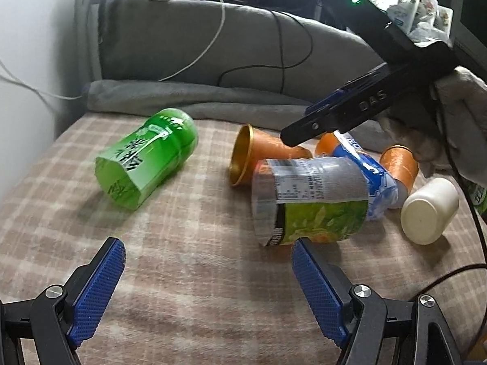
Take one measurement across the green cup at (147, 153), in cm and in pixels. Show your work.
Real span ≈ 12.6 cm
Opposite edges: (105, 193), (189, 115)
Span in pixels = √((189 - 105)² + (193 - 115)²) = 115 px
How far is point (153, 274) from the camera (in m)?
0.189
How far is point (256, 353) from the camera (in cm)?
14.4
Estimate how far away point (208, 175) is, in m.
0.299
